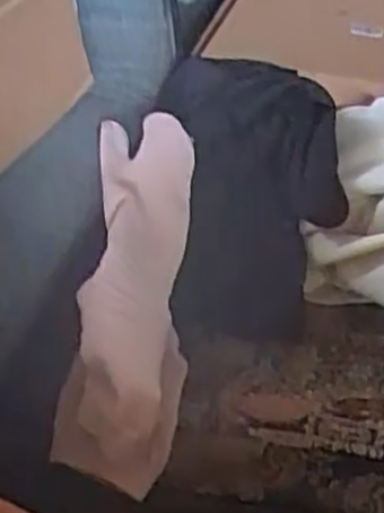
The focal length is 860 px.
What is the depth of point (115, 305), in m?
0.584
